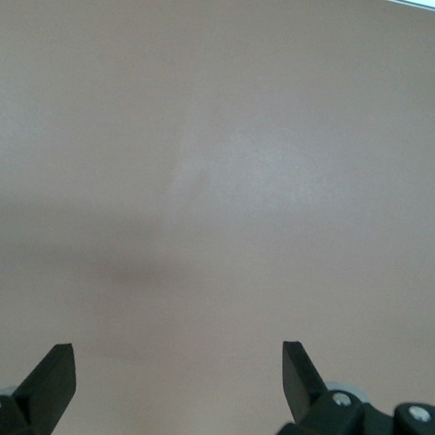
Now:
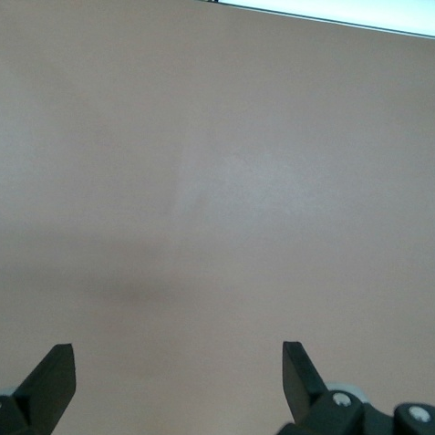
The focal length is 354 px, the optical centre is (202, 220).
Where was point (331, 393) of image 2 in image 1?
on the gripper
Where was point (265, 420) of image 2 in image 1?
[254, 413]
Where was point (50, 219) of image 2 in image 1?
[38, 190]
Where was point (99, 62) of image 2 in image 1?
[99, 21]
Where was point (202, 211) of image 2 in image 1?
[202, 191]
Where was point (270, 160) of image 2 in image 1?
[278, 141]
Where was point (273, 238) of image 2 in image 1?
[275, 225]
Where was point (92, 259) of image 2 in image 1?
[82, 235]
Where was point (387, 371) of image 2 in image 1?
[383, 370]
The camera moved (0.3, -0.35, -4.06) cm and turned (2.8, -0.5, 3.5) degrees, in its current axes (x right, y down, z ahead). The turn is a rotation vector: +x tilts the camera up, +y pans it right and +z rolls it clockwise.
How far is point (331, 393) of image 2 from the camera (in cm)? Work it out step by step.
In image 1: it moves with the camera, so can't triangulate
Estimated depth ≈ 10.9 cm
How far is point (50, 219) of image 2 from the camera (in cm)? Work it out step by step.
In image 1: (38, 190)
Lens distortion: small
Corrected for the turn = (38, 190) rotated by (-2.8, 0.5, -3.5) degrees = (41, 217)
Disparity in x = 41 - 50 = -9 px, too small to triangulate
Estimated depth ≈ 62.6 cm
